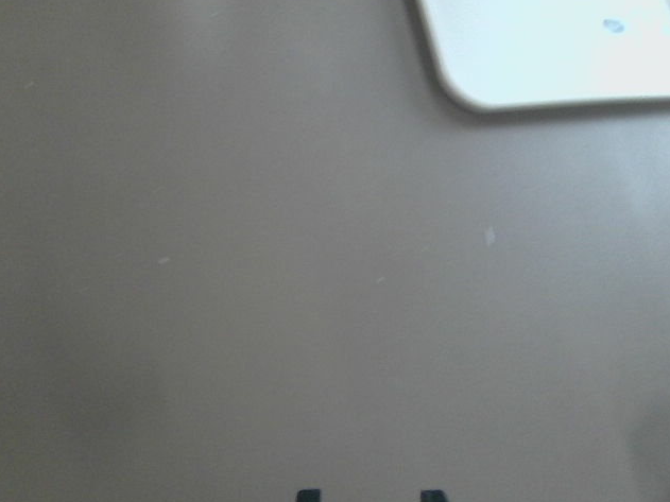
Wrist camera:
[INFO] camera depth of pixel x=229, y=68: 0.293m
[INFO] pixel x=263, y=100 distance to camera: 0.291m
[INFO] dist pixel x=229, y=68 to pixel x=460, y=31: 0.163m
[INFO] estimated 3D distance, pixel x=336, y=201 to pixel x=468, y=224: 0.082m
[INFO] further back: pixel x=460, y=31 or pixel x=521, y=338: Pixel x=460, y=31
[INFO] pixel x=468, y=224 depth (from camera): 0.296m
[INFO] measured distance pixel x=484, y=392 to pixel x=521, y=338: 0.040m
